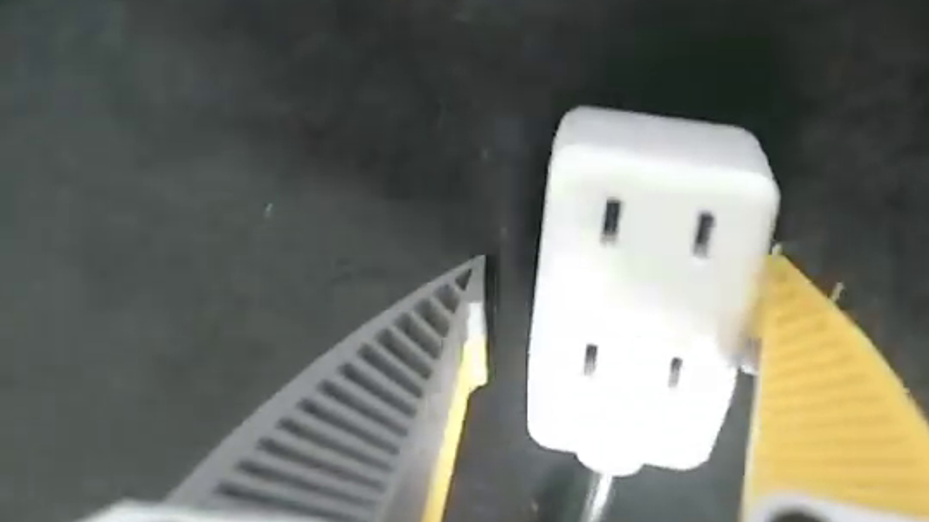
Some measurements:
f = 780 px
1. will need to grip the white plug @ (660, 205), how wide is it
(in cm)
3.1 cm
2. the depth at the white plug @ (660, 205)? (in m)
0.107 m
